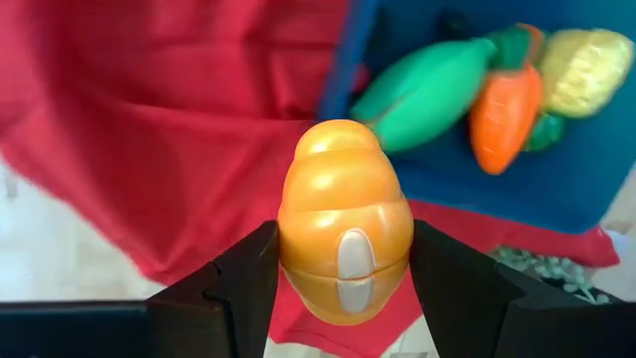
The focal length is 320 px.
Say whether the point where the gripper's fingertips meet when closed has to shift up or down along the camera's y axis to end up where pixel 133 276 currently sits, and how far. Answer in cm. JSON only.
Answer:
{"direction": "down", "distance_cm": 4.8}

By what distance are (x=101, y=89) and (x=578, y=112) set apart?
279mm

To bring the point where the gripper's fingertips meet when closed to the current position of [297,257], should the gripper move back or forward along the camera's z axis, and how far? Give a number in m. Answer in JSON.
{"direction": "back", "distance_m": 0.018}

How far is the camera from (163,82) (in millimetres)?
180

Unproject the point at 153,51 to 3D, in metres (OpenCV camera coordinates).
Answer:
(-0.091, -0.071, 0.175)

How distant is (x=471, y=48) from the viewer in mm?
178

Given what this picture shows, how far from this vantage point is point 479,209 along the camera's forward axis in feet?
0.648

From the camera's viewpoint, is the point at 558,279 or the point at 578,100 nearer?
the point at 578,100

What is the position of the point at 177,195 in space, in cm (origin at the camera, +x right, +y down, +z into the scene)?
(-9.1, 0.9, 20.4)

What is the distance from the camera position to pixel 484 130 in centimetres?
19.6

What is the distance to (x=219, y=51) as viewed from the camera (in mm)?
180

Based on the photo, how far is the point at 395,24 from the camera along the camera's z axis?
19.3 centimetres

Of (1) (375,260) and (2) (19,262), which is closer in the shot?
(1) (375,260)

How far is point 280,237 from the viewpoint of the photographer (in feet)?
0.318

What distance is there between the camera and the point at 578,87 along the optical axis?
7.51 inches

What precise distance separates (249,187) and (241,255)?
0.139 m

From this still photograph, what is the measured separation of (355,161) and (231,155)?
0.414 feet

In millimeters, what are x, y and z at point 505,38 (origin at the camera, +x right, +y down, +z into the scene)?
(107, -83, 184)

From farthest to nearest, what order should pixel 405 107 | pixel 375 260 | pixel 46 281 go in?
pixel 46 281
pixel 405 107
pixel 375 260

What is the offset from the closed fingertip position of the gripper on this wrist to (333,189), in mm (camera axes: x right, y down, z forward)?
(-6, -17, -21)

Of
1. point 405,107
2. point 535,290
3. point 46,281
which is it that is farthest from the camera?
point 46,281

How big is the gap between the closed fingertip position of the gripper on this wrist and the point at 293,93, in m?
0.117

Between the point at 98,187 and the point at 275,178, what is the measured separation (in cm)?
10.0

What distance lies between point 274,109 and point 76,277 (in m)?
0.179

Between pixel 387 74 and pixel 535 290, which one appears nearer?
pixel 535 290

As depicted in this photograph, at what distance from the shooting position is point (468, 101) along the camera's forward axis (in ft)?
0.617

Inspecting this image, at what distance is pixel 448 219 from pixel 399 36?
0.486ft
